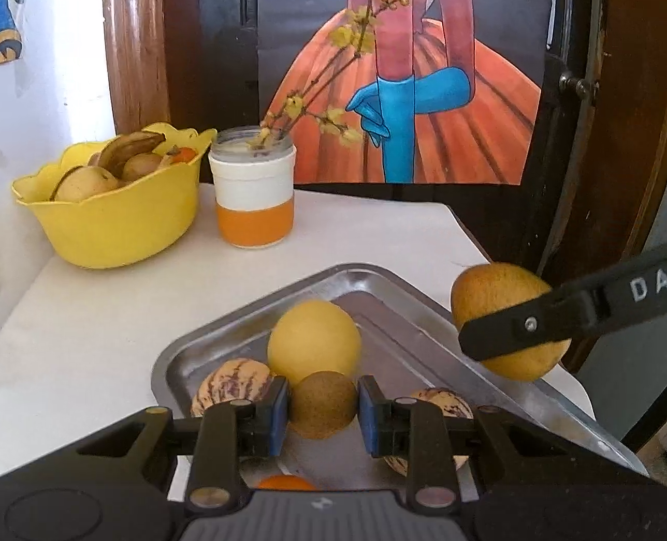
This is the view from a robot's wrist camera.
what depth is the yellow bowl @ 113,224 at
0.277 m
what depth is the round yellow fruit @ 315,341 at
0.206 m
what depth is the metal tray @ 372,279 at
0.308 m
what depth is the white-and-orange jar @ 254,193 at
0.329 m
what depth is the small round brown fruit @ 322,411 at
0.131 m
